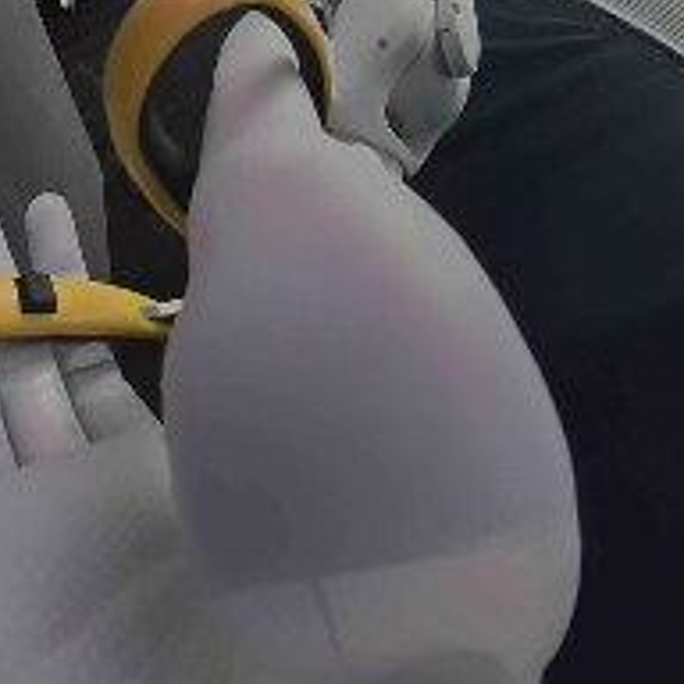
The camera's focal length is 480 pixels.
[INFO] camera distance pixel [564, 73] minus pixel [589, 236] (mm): 278
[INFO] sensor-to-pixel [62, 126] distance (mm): 510
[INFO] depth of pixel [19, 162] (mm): 337
